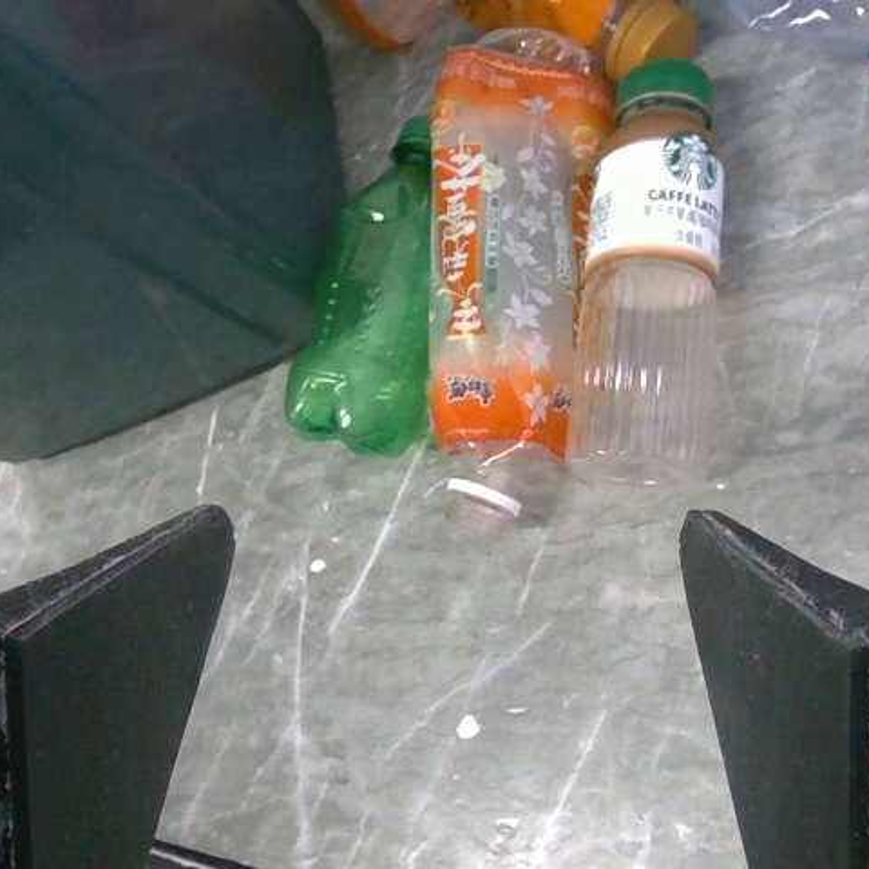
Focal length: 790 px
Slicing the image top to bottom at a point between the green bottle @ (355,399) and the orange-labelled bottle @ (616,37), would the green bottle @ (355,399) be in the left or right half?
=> left
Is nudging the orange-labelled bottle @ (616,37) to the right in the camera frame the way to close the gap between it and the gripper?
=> no
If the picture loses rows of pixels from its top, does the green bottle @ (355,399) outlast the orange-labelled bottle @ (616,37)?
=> yes
